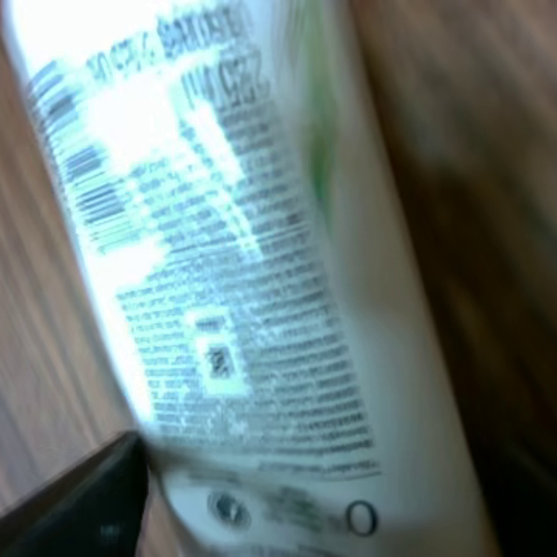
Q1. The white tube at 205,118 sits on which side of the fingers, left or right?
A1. Left.

